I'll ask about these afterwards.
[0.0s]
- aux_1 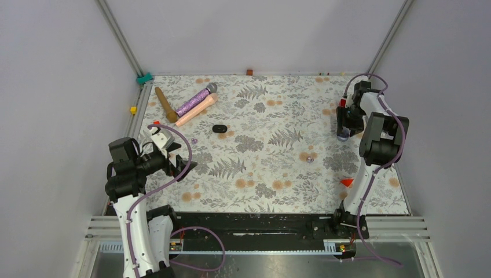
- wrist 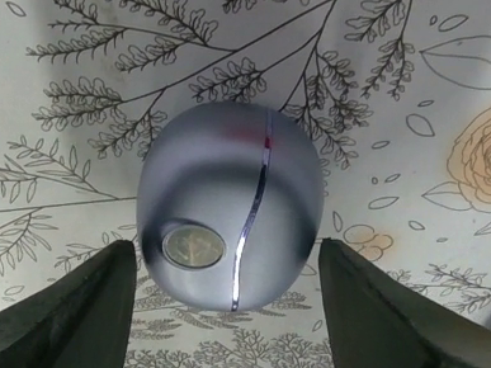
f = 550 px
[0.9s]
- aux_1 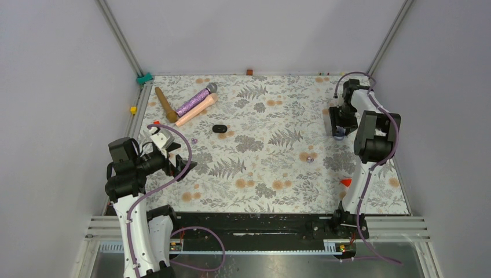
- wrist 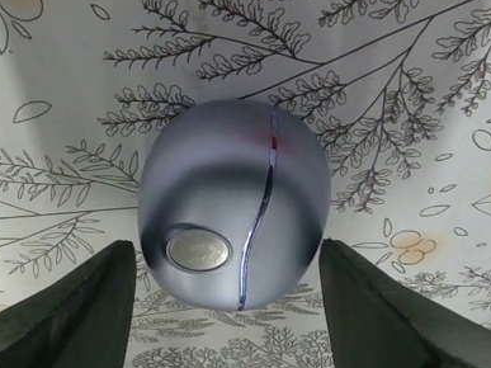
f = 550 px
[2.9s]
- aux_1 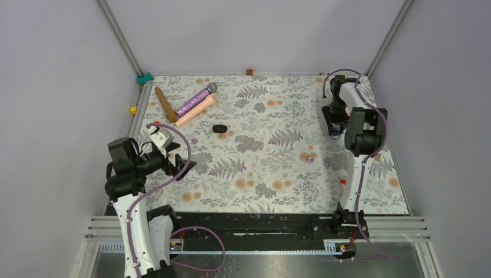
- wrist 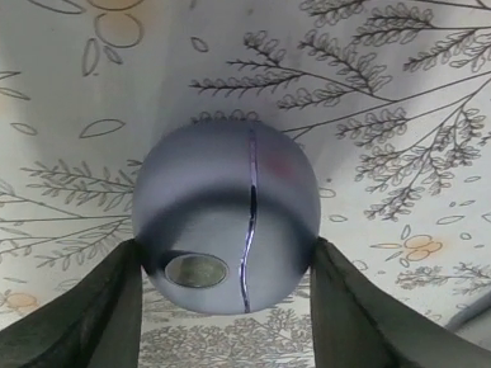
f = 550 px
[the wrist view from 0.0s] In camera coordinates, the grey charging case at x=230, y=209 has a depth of 5.1 inches.
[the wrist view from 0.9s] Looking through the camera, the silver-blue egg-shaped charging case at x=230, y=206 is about 5.1 inches away.
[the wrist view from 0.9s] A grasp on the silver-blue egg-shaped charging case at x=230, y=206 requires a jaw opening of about 1.9 inches.
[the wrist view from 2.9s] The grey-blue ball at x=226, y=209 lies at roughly 5.0 inches from the camera.
